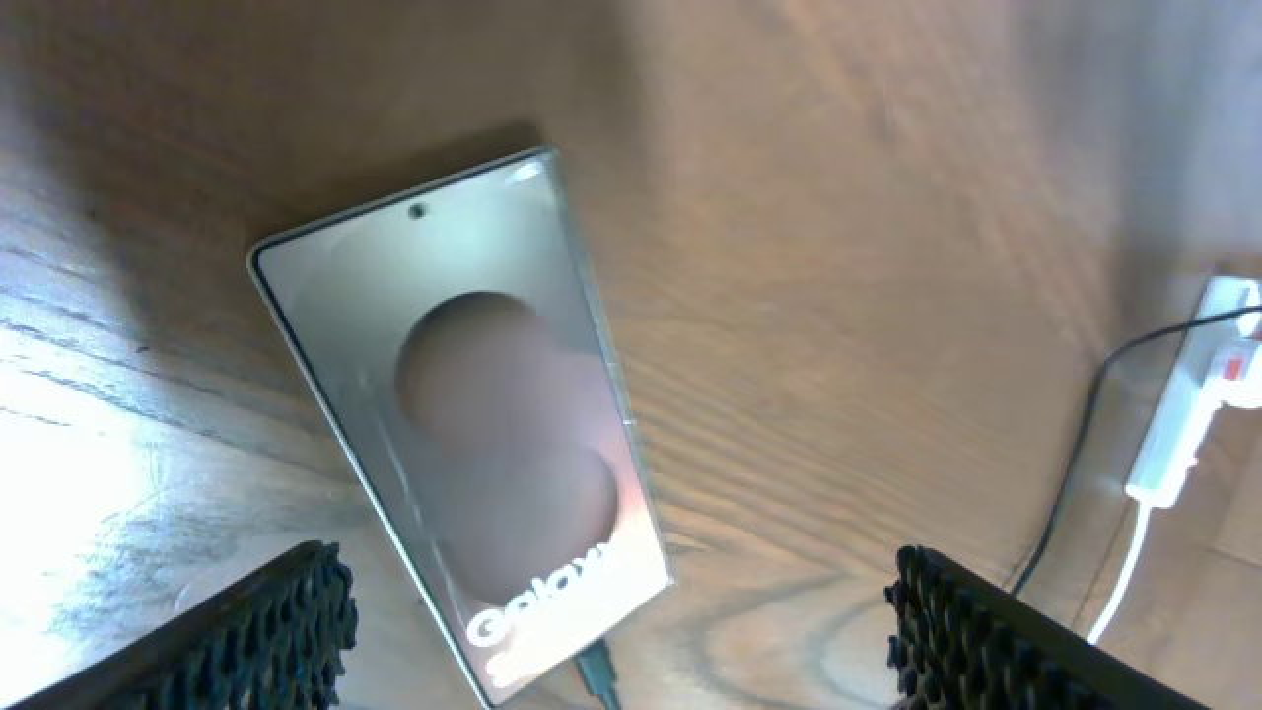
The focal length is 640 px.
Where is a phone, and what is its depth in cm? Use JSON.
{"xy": [430, 298], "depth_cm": 16.0}
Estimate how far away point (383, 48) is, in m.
0.150
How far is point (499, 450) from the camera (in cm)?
18.4
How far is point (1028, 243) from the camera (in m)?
0.352
